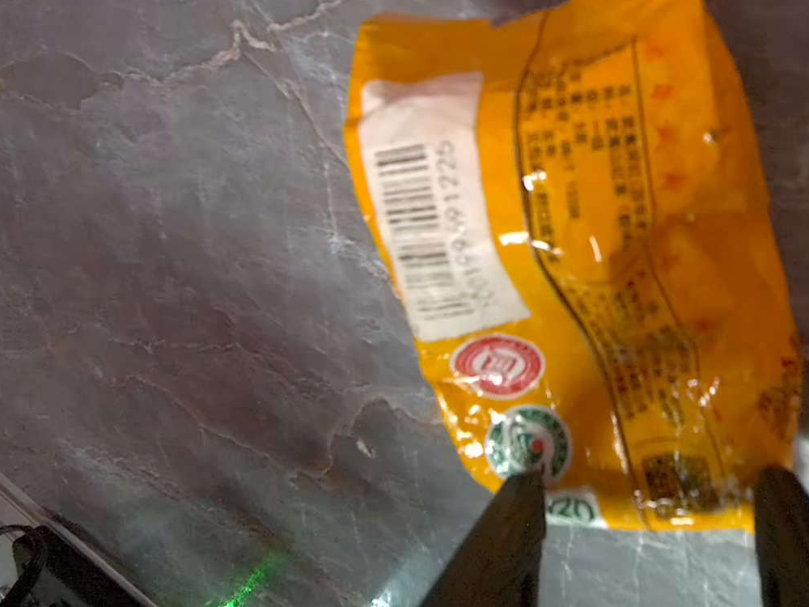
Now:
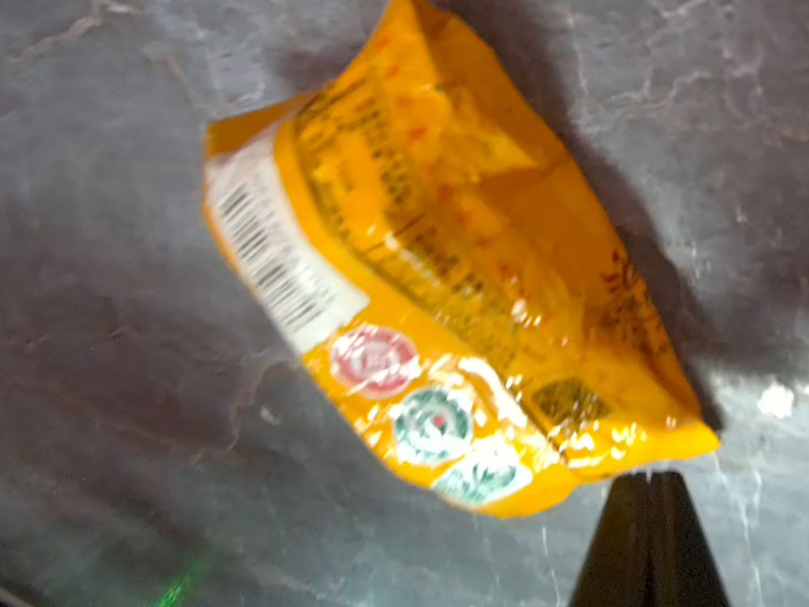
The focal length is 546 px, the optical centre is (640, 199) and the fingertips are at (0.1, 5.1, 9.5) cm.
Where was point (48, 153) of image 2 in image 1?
[180, 173]
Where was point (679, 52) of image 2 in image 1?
out of view
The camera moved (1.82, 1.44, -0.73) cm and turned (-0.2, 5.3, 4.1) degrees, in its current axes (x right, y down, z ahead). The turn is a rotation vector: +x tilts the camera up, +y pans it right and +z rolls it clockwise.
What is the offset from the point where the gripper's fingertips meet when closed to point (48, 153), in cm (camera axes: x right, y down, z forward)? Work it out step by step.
Match in image 1: (180, 173)
Lens distortion: small
Without the rotation = (180, 173) rotated by (0.2, -5.3, -4.1) degrees = (85, 207)
Shift in y = 207 - 153 = 54 px
Pixels from centre = 207 - 199 = 8 px
Depth = (focal length · move down - pixels from centre · move ahead) / shift = (546 · 1.44 - 8 · (-0.73)) / 54 = (786.24 - (-5.84)) / 54 = 792.08 / 54 = 14.7 cm
Right of the camera = (x - centre x) · depth / focal length = (48 - 640) · 14.7 / 546 = -15.9 cm
Down from the camera = (y - centre y) · depth / focal length = (153 - 199) · 14.7 / 546 = -1.2 cm
From the fingertips = (right, down, depth) - fingertips = (-15.9, -1.2, 14.7) - (0.1, 5.1, 9.5) = (-16.0, -6.3, 5.2) cm
Between the fingers? no
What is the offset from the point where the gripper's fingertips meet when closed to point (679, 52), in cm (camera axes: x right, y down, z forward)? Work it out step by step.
Match in image 1: out of view, so can't triangulate
Depth by eye ≈ 10.2 cm
Right of the camera = (x - centre x) · depth / focal length = (679 - 640) · 10.2 / 546 = 0.7 cm
Down from the camera = (y - centre y) · depth / focal length = (52 - 199) · 10.2 / 546 = -2.7 cm
From the fingertips = (right, down, depth) - fingertips = (0.7, -2.7, 10.2) - (0.1, 5.1, 9.5) = (0.6, -7.8, 0.7) cm
Between the fingers? no
